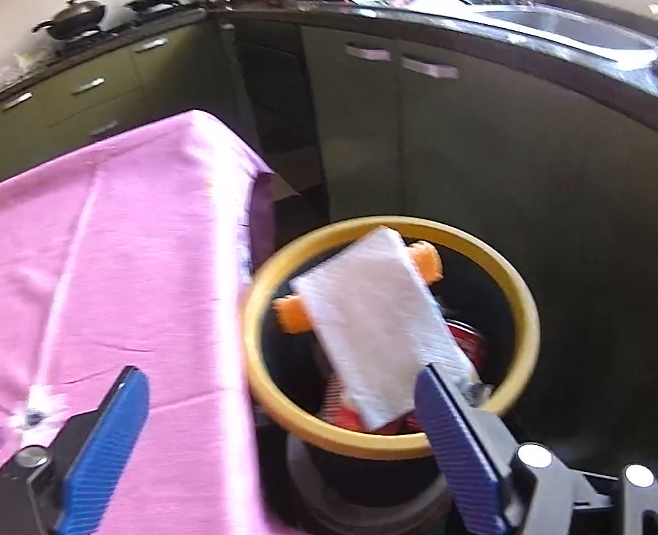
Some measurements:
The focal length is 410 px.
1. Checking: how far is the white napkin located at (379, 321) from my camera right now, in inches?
Looks like 11.8 in.
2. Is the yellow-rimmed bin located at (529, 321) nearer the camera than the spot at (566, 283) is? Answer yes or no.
yes
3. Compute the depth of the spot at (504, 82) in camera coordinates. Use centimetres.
Depth: 49.7 cm.
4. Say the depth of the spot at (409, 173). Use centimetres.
It's 83.0 cm away.
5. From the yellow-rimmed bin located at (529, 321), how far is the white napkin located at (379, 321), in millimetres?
My estimate is 115 mm.
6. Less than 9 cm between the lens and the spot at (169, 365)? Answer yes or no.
no
